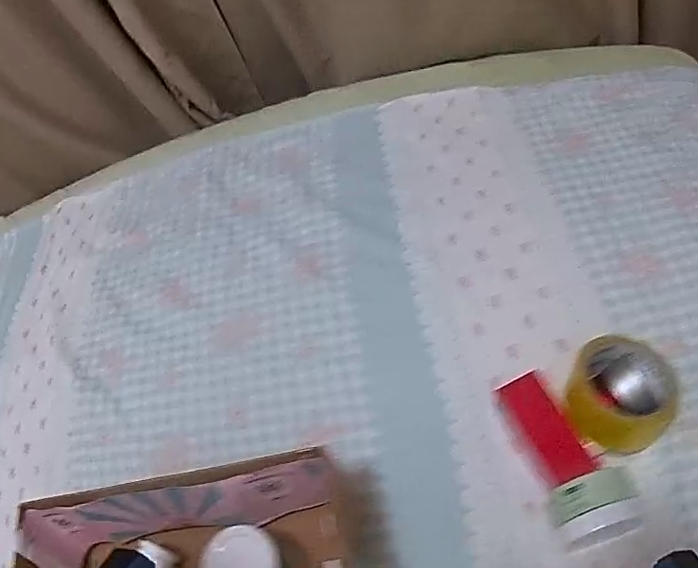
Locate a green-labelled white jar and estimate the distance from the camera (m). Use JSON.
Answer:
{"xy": [593, 502], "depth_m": 0.379}

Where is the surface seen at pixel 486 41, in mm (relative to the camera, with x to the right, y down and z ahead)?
(204, -387, 832)

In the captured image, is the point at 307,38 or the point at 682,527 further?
the point at 307,38

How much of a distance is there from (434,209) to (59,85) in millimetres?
664

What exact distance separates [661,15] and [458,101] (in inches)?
17.46

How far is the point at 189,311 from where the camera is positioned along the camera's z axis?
647 millimetres

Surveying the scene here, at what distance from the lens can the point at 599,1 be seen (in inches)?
31.14

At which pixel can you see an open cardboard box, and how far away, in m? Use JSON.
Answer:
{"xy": [337, 552], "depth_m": 0.357}

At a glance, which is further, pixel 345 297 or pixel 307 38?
pixel 307 38

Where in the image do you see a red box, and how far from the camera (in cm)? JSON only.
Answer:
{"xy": [541, 431], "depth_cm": 42.9}

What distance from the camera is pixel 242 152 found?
801 mm

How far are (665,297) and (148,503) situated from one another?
0.514 m

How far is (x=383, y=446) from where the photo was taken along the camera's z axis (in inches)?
19.33

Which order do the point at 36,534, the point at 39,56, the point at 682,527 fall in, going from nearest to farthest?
the point at 682,527 → the point at 36,534 → the point at 39,56

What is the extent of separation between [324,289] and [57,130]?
2.052 feet

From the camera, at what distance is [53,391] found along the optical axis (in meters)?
0.634

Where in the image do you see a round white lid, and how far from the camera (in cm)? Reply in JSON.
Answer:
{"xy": [239, 565], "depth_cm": 39.7}

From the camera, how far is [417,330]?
55.5 cm

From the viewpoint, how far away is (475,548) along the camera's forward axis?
1.367 feet

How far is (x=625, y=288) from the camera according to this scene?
20.58 inches

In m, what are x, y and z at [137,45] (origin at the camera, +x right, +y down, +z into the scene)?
(-0.328, -0.378, 0.803)
